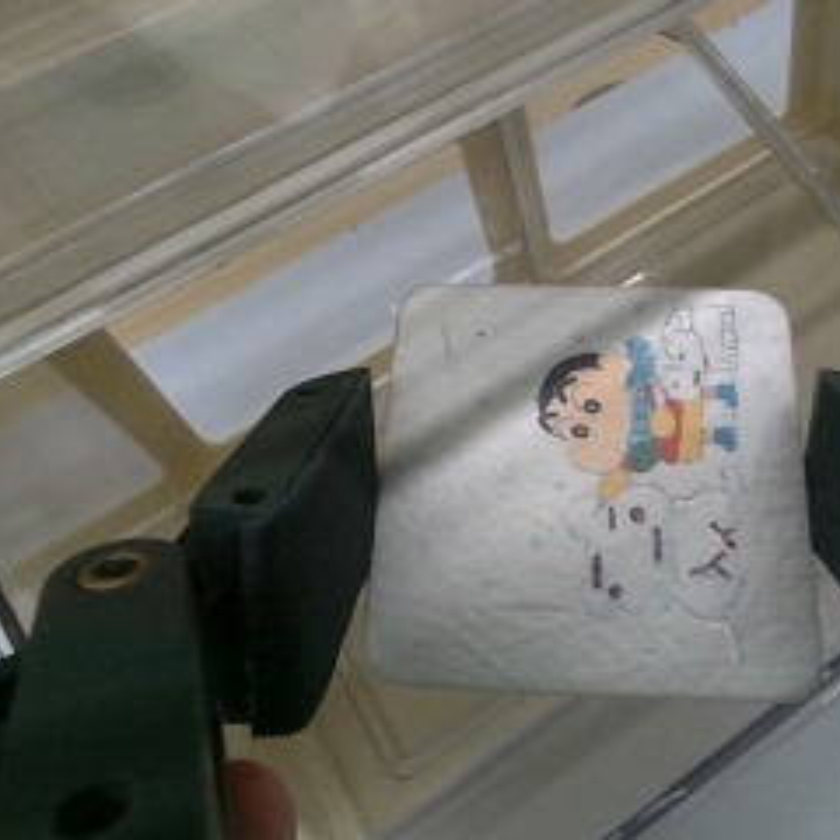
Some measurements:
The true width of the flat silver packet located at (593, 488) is 5.0 centimetres.
